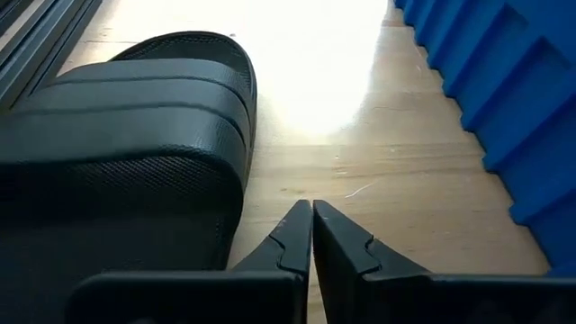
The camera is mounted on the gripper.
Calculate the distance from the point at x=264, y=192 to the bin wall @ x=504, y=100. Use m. Roughly 0.138 m.
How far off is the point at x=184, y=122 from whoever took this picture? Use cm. About 9.3 cm.
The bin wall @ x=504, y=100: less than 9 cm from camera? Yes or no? No
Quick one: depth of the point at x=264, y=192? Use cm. Around 15.1 cm.
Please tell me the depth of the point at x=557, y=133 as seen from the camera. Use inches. The point at x=557, y=133 sits about 5.0 in away.
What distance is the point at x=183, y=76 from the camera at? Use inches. 4.4 in.
